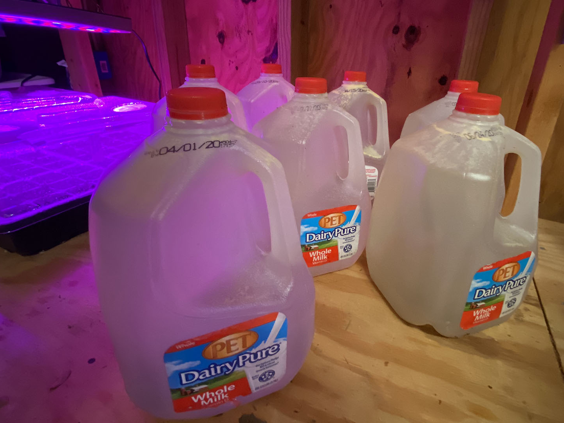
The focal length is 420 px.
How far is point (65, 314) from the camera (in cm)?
41.1
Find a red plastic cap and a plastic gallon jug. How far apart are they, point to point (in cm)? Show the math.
Red plastic cap: pixel (196, 103), depth ≈ 28.0 cm
Plastic gallon jug: pixel (200, 266), depth ≈ 31.5 cm
Gap across the image ≈ 11.4 cm
Depth gap = 31.5 - 28.0 = 3.5 cm
Straight-line distance = √(gap across the image² + depth gap²) = √(11.4² + 3.5²) = 11.9 cm
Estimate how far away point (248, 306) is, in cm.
30.7
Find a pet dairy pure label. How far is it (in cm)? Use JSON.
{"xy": [227, 363], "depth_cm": 31.3}
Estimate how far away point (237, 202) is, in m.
0.331
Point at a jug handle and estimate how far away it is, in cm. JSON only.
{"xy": [275, 201], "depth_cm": 30.3}
